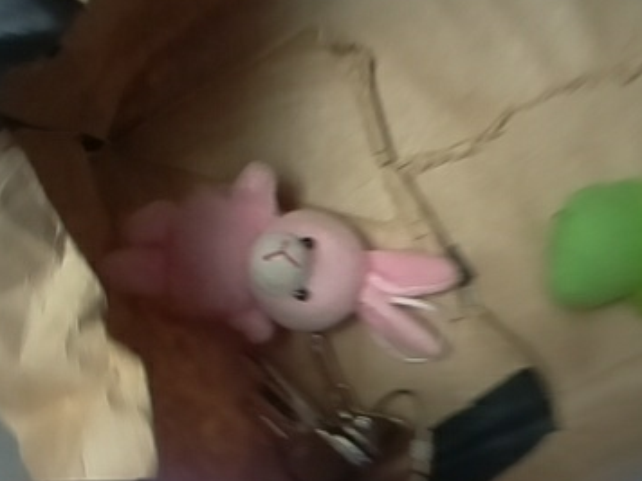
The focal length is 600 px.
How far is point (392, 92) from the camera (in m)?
0.20
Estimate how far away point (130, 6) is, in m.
0.17
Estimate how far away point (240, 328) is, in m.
0.19
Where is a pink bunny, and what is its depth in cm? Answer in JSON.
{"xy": [253, 267], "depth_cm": 17.0}
